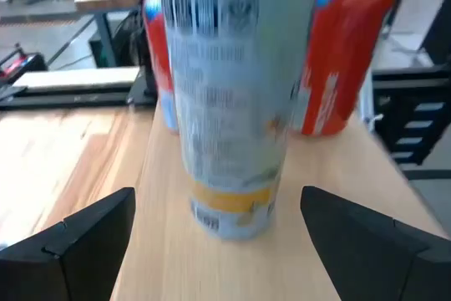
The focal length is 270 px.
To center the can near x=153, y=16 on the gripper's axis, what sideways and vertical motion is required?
left 3.9 centimetres; up 8.0 centimetres
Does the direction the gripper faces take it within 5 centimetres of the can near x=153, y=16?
no
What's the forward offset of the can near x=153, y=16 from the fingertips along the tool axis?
roughly 10.4 centimetres
